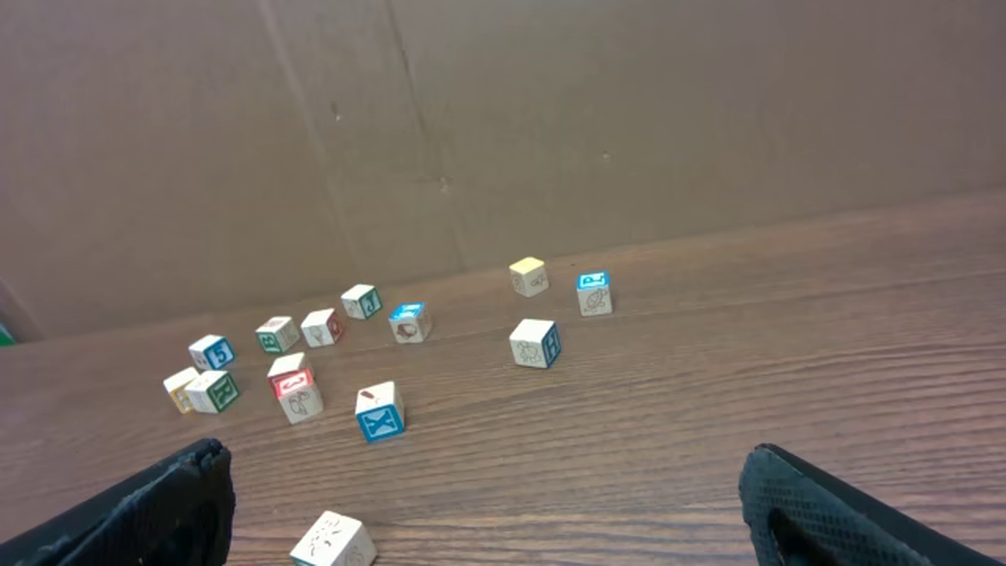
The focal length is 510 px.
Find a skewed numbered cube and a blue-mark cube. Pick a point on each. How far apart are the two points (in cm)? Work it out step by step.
Skewed numbered cube: pixel (348, 541), depth ≈ 28.3 cm
Blue-mark cube: pixel (379, 400), depth ≈ 39.7 cm
Offset across the image ≈ 5.3 cm
Depth offset = 39.7 - 28.3 = 11.4 cm
Total distance = √(offset across the image² + depth offset²) = √(5.3² + 11.4²) = 12.6 cm
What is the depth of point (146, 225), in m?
0.713
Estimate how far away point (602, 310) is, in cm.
49.0
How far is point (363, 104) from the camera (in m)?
0.584
